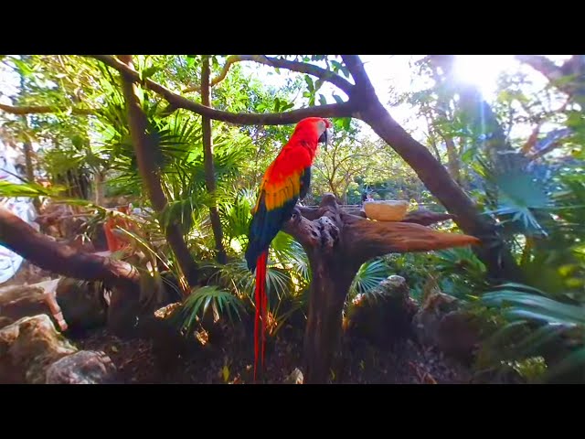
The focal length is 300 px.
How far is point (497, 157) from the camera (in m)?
0.961
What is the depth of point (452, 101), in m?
1.017
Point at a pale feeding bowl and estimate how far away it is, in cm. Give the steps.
Pixel: (386, 209)
Edge pixels: (364, 209), (406, 209)
Size in the image = 406 - 364 = 42 px
Physical size ≈ 14.4 cm
Depth = focal length × physical size / size in the image = 300 × 14.4 / 42 = 102.9 cm
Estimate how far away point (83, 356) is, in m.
0.931
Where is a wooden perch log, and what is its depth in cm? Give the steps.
Pixel: (344, 262)
Edge pixels: (305, 380), (419, 212)
Size in the image = √((419 - 305)² + (380 - 212)²) = 203 px
Physical size ≈ 69.1 cm
Depth = focal length × physical size / size in the image = 300 × 69.1 / 203 = 102.1 cm
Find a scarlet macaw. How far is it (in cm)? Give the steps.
Pixel: (281, 205)
Edge pixels: (255, 379), (308, 117)
Size in the image = √((308 - 255)² + (379 - 117)²) = 267 px
Physical size ≈ 92.1 cm
Depth = focal length × physical size / size in the image = 300 × 92.1 / 267 = 103.5 cm
